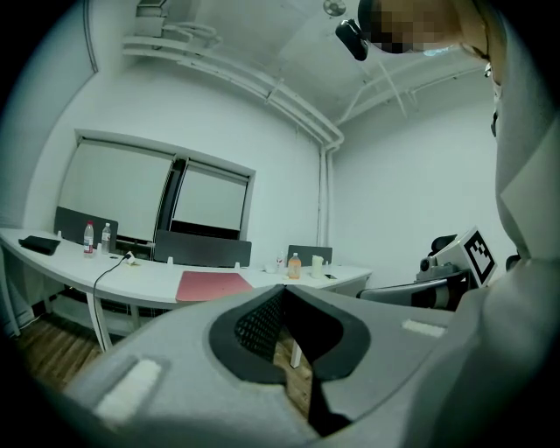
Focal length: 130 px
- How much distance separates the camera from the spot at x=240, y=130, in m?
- 1.282 meters
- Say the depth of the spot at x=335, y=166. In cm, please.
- 210.4 centimeters
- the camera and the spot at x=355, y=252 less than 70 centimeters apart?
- No
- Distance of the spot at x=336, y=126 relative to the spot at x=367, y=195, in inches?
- 55.8 inches
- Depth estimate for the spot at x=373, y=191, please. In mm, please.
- 1530 millimeters
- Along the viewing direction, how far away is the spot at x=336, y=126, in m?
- 1.961 meters
